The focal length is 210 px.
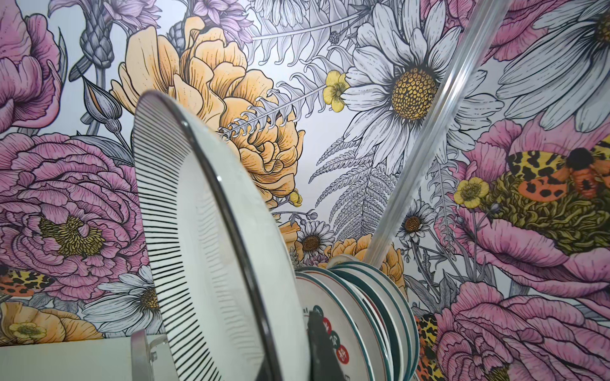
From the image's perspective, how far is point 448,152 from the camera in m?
0.478

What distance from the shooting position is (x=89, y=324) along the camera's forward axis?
52.4cm

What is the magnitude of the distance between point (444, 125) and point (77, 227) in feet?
2.610

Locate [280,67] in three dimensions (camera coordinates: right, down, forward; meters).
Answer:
(-0.033, -0.228, 0.388)

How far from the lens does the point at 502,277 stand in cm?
37.3

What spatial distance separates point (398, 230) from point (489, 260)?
21.6 cm

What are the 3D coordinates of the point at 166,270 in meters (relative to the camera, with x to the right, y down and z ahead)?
(-0.118, 0.057, 0.190)

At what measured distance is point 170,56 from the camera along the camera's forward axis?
13.45 inches

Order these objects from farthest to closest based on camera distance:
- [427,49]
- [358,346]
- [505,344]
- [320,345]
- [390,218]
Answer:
1. [390,218]
2. [427,49]
3. [505,344]
4. [358,346]
5. [320,345]

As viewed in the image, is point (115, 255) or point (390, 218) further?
point (390, 218)

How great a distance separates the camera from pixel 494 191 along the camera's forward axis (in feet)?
1.293

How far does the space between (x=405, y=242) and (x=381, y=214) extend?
3.68 inches

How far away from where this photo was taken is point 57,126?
1.125 feet

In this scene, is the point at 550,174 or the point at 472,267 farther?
the point at 472,267

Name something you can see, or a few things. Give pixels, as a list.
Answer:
- striped-rim plate (212, 251)

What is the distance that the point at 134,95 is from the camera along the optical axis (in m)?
0.351

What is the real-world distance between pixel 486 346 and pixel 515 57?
487 millimetres

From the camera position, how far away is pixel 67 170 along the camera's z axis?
372 millimetres
